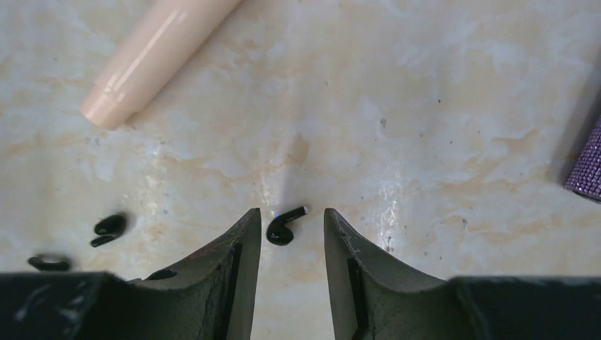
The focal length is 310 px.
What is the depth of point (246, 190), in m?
0.206
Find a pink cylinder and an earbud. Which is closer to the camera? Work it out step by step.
Pink cylinder: at (153, 56), depth ≈ 17.5 cm
Earbud: at (281, 230), depth ≈ 20.5 cm
Comparison: 17.5 < 20.5
Closer to the camera: pink cylinder
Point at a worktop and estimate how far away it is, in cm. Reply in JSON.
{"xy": [425, 106], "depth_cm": 19.4}
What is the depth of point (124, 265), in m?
0.215
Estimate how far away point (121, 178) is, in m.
0.210
